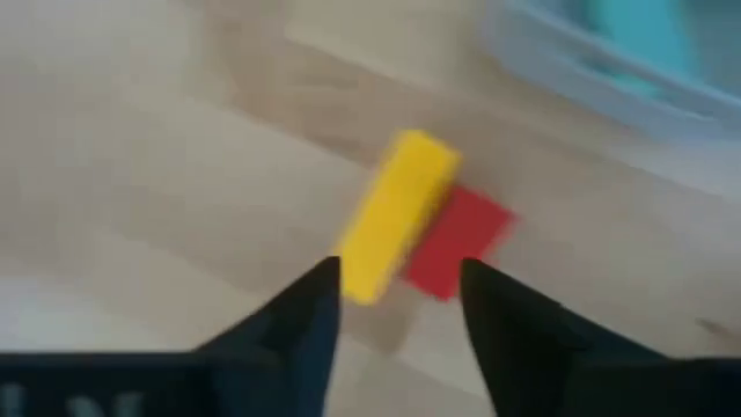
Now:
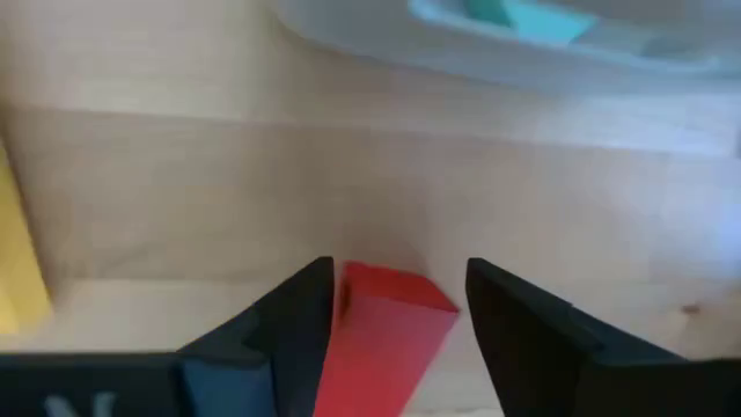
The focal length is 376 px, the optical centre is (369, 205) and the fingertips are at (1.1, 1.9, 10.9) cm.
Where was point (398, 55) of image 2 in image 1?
[544, 82]
